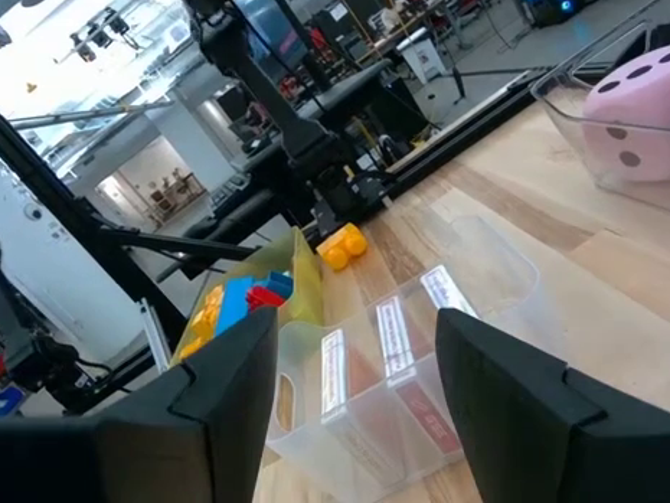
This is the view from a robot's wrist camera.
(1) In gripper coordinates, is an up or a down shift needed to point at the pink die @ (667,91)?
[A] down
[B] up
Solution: [B] up
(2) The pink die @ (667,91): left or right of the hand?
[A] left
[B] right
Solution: [B] right
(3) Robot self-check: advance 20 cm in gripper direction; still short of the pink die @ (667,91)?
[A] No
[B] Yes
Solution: [B] Yes
